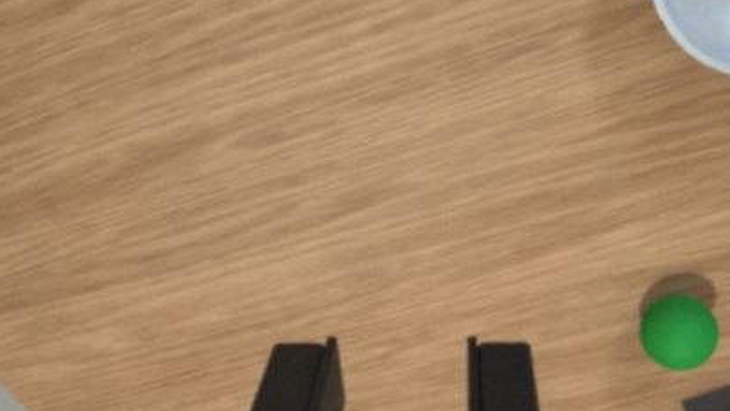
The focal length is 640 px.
How far forward until the jaws are level with the ball located at column 678, row 332?
18.3 cm
Looking at this frame, how far are the fingertips from the point at column 565, row 282?
26.9 cm
Please estimate the fingertips' distance from the point at column 52, row 304.
35.0 cm
